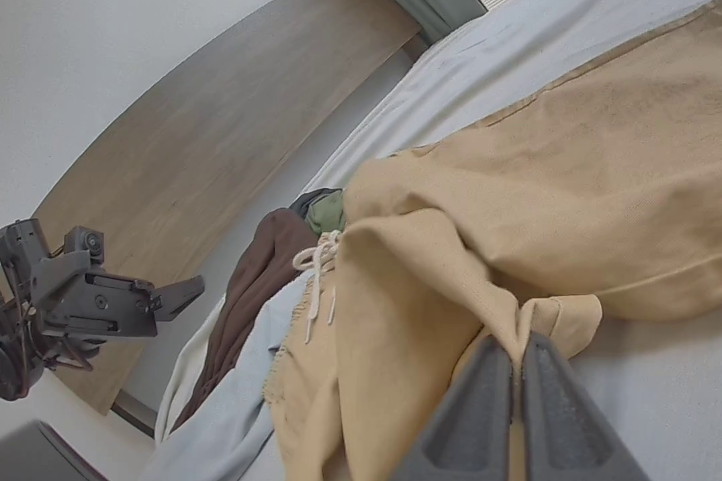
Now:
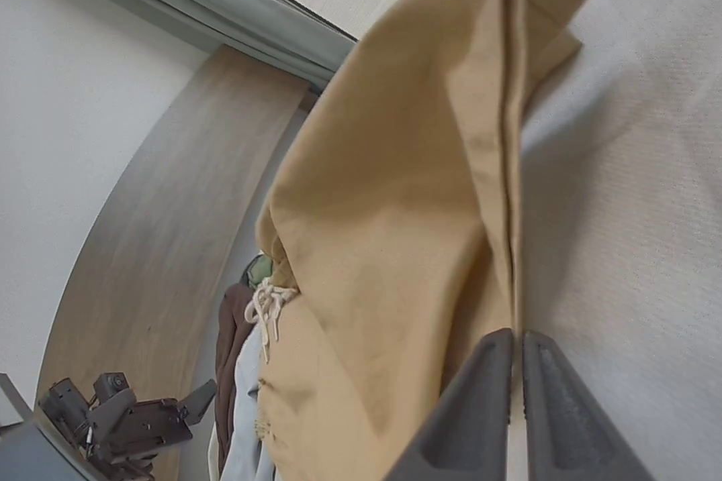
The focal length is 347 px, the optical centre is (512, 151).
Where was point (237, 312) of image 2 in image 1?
[282, 244]
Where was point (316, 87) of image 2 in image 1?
[426, 34]
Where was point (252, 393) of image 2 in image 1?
[272, 350]
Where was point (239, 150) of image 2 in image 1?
[331, 66]
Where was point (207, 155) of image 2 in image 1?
[298, 59]
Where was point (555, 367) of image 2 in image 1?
on the gripper
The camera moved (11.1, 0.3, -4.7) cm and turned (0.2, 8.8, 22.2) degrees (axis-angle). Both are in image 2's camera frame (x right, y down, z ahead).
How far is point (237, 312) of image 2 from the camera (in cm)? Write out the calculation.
Same point in image 1: (282, 244)
Lens distortion: too large to triangulate
Estimated depth ~ 39.9 cm
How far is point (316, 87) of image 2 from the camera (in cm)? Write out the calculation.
Same point in image 1: (426, 34)
Lens distortion: too large to triangulate
Estimated depth ~ 126.0 cm
